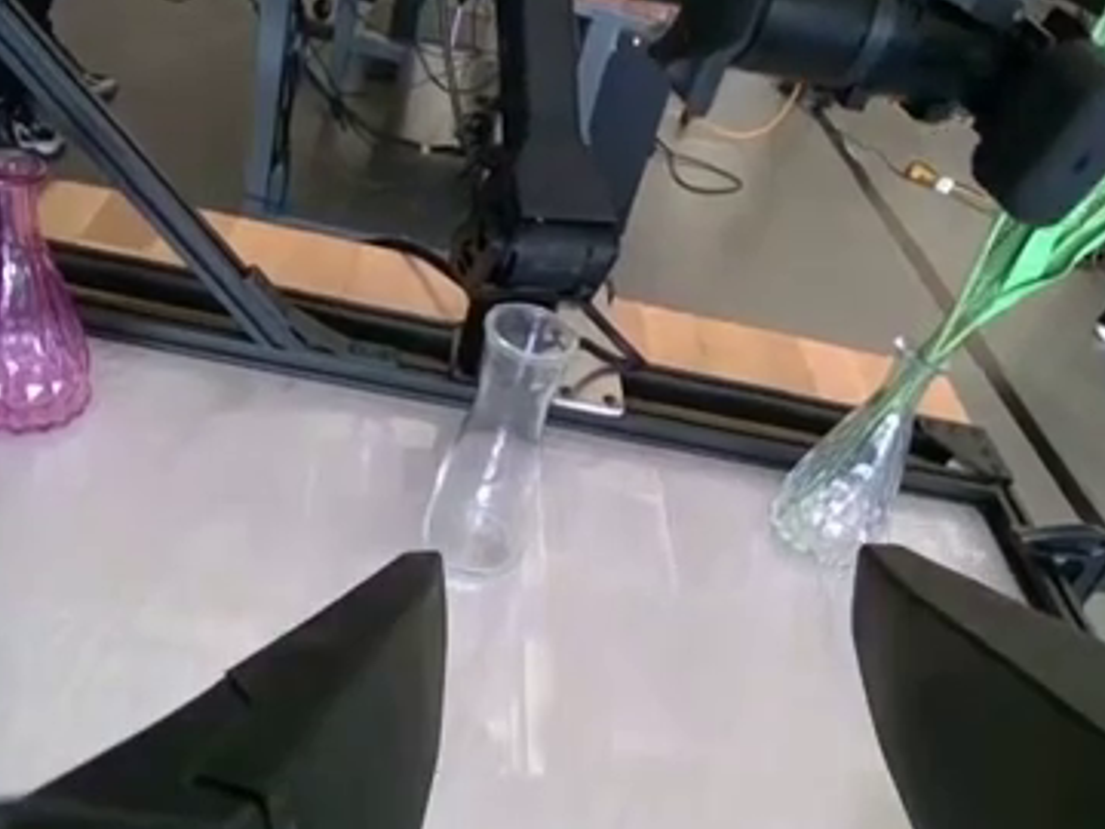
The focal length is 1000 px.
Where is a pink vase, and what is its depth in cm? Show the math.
Pixel: (23, 342)
Edges: (6, 151), (26, 430)
Size in pixels = sqrt((26 - 6)^2 + (430 - 151)^2) = 280 px
True size ≈ 14.7 cm
Distance from the camera = focal length * true size / size in pixels = 1000 * 14.7 / 280 = 52.5 cm
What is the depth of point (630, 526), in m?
0.609
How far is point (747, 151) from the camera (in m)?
3.476
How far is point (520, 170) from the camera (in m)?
0.573
